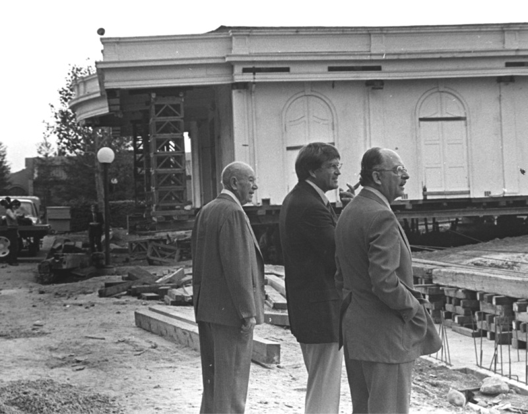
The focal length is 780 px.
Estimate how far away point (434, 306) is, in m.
12.141
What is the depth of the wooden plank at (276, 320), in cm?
1095.3
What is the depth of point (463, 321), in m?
11.352
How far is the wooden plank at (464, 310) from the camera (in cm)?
1136.7
